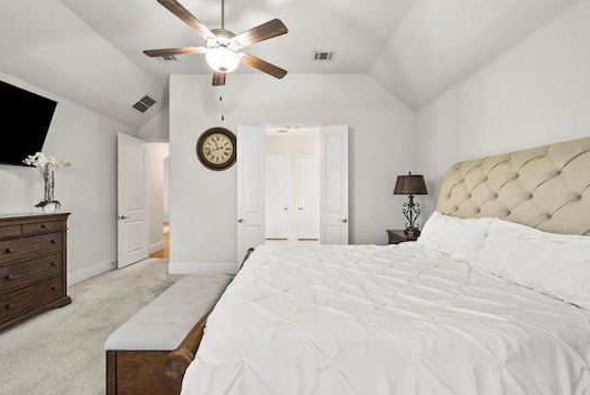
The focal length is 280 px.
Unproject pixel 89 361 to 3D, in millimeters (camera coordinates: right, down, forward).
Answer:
(-1572, 1243, 2129)

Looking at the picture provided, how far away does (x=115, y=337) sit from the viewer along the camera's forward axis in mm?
1617

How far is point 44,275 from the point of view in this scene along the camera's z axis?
9.39 ft

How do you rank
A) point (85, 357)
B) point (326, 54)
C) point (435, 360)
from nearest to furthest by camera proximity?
1. point (435, 360)
2. point (85, 357)
3. point (326, 54)

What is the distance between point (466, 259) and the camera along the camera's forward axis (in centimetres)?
209

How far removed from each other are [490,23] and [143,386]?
3561 mm

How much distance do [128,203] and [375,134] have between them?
4288 millimetres

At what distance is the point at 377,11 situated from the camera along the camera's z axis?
2.70 m

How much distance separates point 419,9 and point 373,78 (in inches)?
67.6

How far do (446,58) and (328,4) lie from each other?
1.33m

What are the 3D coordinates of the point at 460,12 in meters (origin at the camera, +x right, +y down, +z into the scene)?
(1.38, -1.55, 2.31)

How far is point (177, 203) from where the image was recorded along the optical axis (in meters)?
4.32

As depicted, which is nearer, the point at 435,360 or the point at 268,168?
the point at 435,360

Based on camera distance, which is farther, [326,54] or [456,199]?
[326,54]

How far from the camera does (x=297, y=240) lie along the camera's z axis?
746 centimetres

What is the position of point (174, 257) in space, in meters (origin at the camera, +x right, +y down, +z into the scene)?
(-1.88, 0.93, 4.31)

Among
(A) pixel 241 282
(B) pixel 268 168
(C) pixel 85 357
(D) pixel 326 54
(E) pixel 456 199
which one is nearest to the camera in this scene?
(A) pixel 241 282

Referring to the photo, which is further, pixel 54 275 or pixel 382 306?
pixel 54 275

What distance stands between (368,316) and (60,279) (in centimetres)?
346

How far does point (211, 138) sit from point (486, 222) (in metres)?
3.67

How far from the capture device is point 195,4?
2.56 meters

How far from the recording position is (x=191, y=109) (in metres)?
4.27

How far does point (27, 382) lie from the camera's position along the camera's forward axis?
1.89 metres
